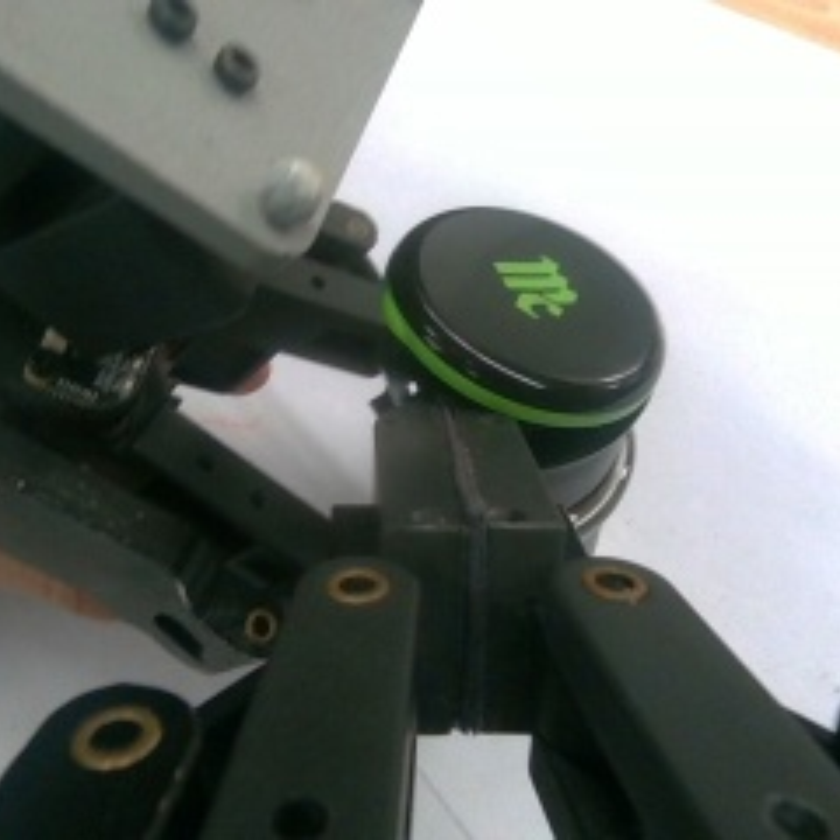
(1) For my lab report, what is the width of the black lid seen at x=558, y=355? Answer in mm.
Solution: 51 millimeters
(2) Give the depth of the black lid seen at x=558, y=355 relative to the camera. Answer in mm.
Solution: 125 millimeters
